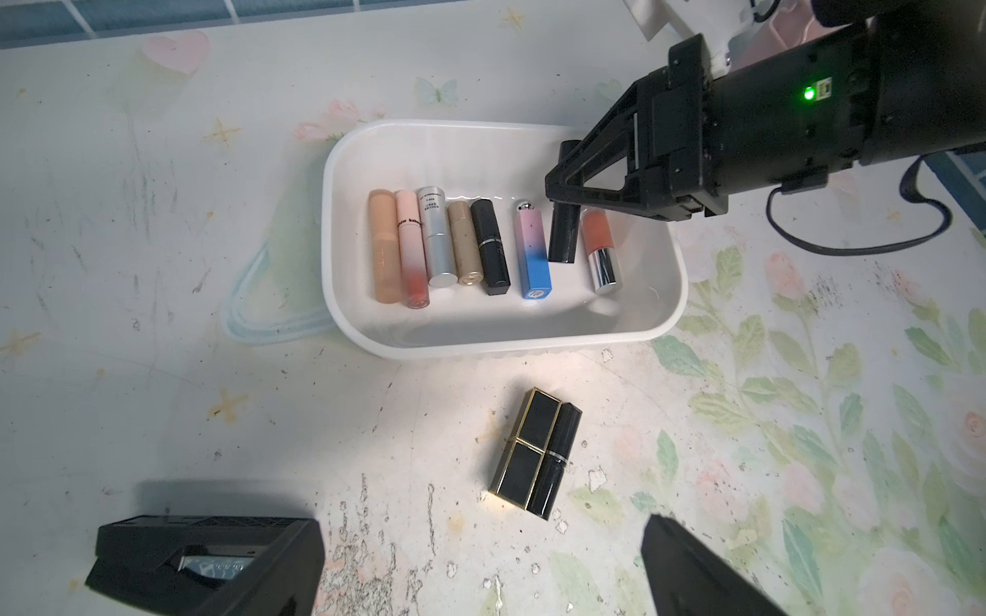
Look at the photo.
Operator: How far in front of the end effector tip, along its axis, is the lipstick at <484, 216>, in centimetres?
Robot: 23.2cm
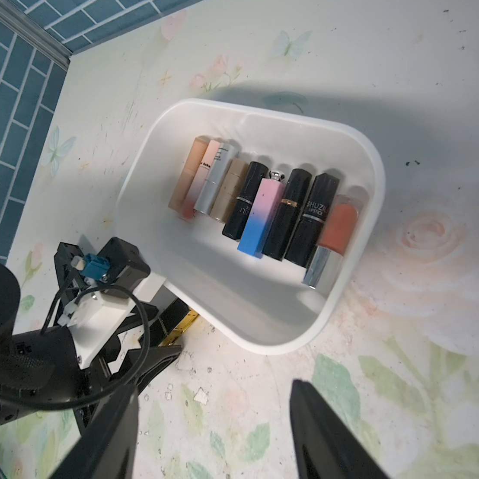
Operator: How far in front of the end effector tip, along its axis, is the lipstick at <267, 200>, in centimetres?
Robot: 19.9cm
